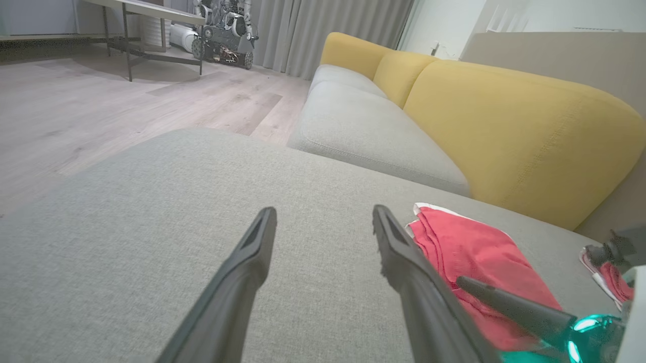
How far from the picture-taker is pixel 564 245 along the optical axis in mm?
448

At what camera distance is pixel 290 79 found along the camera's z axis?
316.6 centimetres

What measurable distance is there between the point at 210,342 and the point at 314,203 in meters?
0.28

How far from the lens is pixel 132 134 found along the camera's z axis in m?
1.07

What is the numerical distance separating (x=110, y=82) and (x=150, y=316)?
1.93 metres

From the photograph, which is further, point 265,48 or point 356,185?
point 265,48

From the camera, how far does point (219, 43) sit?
276.3cm

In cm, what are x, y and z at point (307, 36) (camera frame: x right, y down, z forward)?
(-21.5, -209.8, 325.4)

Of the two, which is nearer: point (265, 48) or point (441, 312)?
point (441, 312)

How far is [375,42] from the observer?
10.739ft

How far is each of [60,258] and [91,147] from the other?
1.01 m

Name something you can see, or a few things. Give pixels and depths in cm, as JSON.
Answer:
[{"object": "garment", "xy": [479, 252], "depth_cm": 26.8}]

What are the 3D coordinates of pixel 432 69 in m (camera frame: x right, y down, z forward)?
(0.603, -0.685, 1.347)

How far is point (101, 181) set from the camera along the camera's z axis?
28.6 cm

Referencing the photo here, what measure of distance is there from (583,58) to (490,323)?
1.17 m

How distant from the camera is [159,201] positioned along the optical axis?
10.75 inches

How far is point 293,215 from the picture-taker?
0.31 m

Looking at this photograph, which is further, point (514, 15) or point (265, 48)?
point (265, 48)
